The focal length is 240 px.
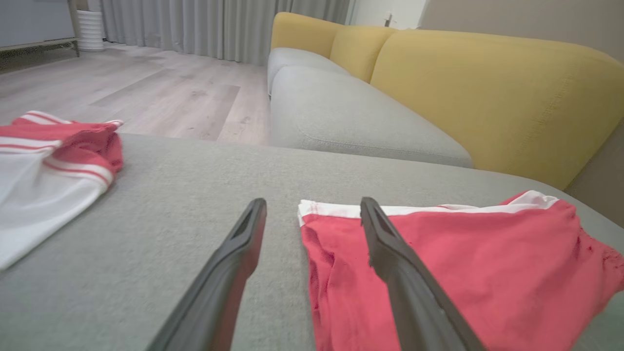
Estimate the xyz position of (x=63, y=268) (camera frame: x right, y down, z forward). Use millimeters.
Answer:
(-176, 58, 159)

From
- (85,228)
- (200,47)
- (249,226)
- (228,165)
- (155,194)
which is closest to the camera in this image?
(249,226)

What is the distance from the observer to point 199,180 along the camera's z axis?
26.8 centimetres

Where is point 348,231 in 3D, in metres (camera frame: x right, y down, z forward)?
(0.033, 0.042, 0.221)

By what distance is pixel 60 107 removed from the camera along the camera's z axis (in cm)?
116.9

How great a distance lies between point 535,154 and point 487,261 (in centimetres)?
63.3

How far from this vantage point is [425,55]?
103.1 cm

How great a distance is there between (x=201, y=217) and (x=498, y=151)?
800 mm

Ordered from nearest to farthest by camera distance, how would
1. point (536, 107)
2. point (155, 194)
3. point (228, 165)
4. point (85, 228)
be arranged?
point (85, 228)
point (155, 194)
point (228, 165)
point (536, 107)

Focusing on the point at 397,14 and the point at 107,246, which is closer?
the point at 107,246

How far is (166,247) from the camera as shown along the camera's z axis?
188 mm

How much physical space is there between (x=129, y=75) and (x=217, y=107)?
2.952ft

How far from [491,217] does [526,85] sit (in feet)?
2.034

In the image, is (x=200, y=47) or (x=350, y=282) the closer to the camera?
(x=350, y=282)

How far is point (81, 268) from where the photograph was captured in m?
0.161

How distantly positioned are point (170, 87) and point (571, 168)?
2.247m

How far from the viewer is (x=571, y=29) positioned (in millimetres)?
743

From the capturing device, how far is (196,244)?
196mm

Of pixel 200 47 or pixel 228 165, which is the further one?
pixel 200 47

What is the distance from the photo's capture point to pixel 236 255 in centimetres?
7.5

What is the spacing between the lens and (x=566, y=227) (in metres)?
0.218

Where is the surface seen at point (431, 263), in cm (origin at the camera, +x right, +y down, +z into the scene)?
(10.3, 6.7, 20.5)

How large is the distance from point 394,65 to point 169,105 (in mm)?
1360
